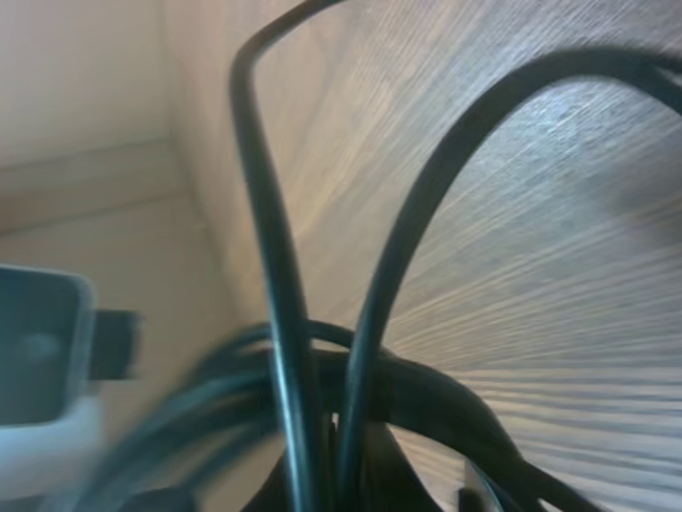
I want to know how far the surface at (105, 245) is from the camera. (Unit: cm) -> 76.3 cm
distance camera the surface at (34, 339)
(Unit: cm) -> 13.1 cm
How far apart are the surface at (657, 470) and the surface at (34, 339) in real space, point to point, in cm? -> 19.5 cm
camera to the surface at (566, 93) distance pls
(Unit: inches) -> 5.3 in
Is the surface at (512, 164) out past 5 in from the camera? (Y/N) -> Y
